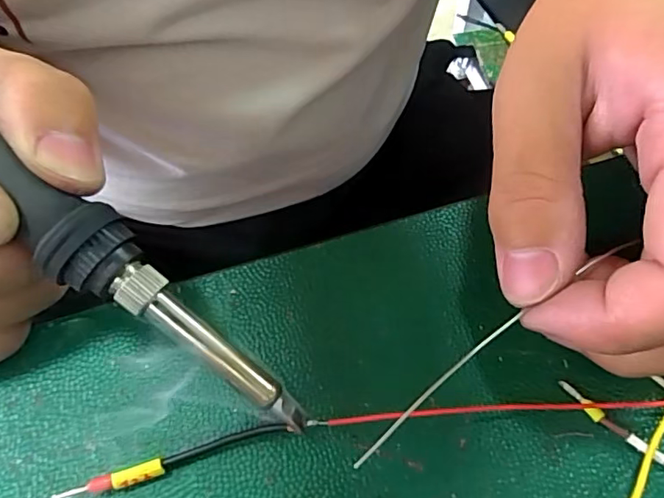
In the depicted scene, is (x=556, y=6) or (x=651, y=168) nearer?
(x=651, y=168)

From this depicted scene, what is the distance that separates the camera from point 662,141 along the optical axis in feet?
0.337

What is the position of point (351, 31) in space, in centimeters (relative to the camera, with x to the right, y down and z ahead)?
(1.1, -11.5, 27.9)

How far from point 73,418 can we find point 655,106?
0.552ft

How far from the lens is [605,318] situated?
0.107m

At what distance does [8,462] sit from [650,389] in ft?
0.594

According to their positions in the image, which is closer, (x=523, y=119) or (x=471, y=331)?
(x=523, y=119)

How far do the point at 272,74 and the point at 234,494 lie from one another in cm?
20.9

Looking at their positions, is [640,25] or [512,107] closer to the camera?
[640,25]

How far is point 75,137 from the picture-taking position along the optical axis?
0.460 feet

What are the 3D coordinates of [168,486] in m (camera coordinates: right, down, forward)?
(-0.043, 0.063, 0.144)

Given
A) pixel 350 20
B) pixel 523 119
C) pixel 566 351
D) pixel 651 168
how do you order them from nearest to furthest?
pixel 651 168
pixel 523 119
pixel 566 351
pixel 350 20

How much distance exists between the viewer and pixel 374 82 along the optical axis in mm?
329

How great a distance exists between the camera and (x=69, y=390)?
0.524 ft

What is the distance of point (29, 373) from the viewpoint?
0.532 feet

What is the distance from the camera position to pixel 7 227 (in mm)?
129

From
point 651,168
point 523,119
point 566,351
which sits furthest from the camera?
point 566,351

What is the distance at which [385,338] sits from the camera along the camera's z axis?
0.527 feet

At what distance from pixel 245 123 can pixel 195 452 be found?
18.9 centimetres

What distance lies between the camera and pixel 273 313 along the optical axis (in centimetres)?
16.8

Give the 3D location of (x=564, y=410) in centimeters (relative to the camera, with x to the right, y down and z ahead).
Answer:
(6.6, 4.6, 14.5)

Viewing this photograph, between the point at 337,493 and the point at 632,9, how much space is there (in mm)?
139

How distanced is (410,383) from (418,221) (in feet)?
0.180
